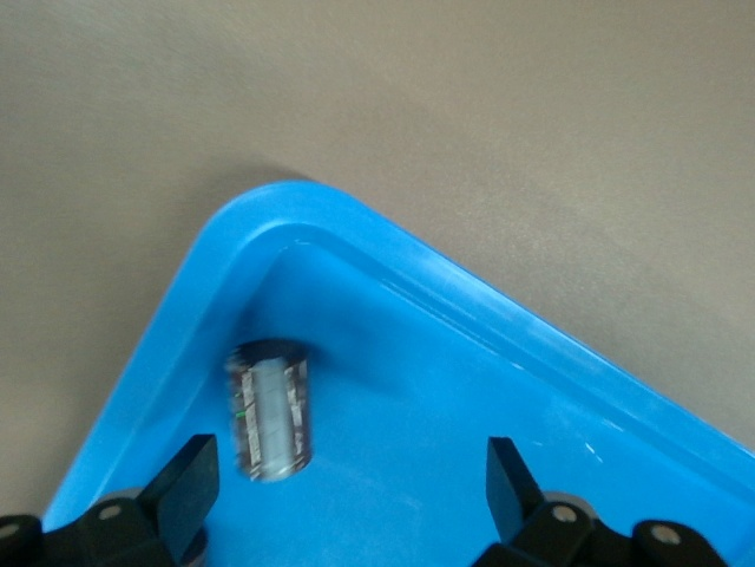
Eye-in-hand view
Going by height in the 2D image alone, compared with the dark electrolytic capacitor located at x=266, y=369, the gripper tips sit lower.
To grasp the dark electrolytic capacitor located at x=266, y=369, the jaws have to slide left.
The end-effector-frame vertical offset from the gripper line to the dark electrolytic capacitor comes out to 3.6 centimetres up.
